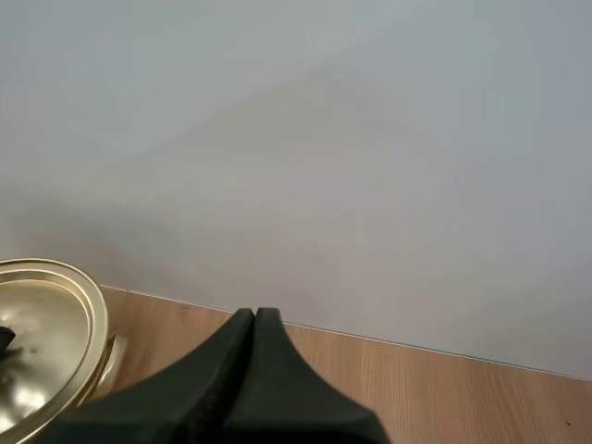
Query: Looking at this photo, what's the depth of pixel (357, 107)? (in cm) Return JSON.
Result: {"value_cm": 21.7}
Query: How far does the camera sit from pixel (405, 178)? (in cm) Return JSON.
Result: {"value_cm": 25.1}
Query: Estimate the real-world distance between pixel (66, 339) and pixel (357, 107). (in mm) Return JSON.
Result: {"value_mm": 309}
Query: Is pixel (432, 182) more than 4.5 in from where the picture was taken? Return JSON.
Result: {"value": true}
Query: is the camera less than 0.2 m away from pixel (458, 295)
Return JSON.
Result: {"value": false}
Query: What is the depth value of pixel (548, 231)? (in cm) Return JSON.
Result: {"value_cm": 27.0}
